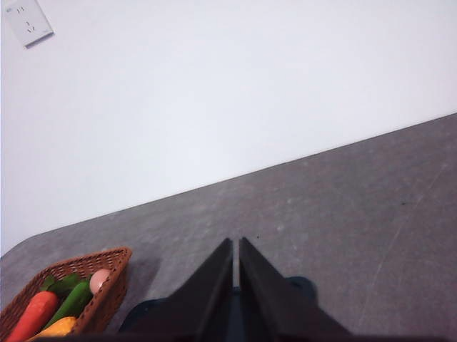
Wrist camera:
the basket at (108, 292) horizontal side vs hand	left
tool tip to the basket at (108, 292) along axis	26 centimeters
